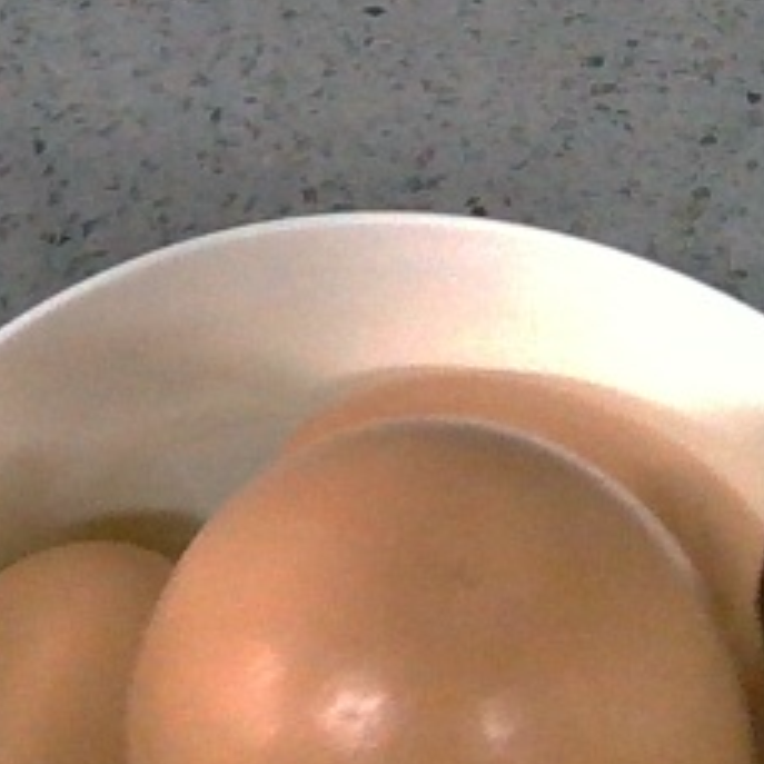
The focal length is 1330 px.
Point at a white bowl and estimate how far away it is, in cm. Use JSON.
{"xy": [135, 395], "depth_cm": 13.4}
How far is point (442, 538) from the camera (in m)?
0.09
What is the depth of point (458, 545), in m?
0.09
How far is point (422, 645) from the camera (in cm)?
8.7
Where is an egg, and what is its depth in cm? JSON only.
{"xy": [438, 762], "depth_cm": 8.3}
